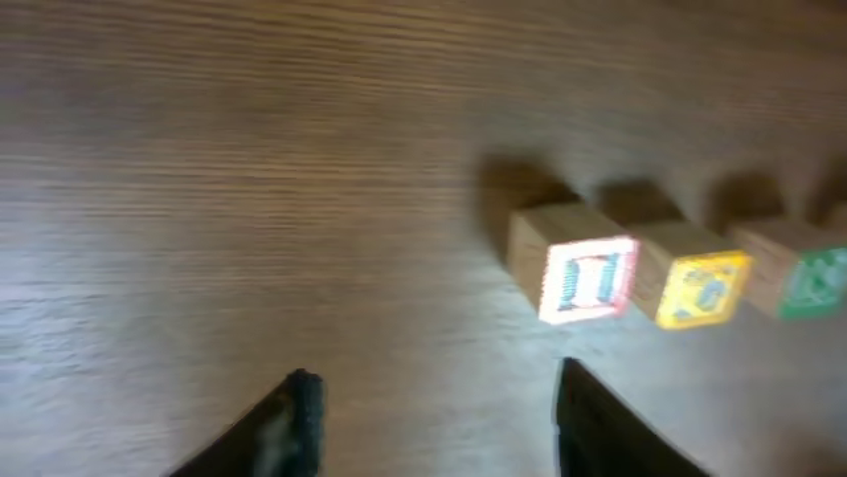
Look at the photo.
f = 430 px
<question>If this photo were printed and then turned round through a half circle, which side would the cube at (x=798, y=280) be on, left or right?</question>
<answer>left</answer>
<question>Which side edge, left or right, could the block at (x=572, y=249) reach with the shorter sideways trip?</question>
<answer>right</answer>
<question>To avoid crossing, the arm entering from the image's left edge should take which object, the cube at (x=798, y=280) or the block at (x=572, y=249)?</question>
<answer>the block</answer>
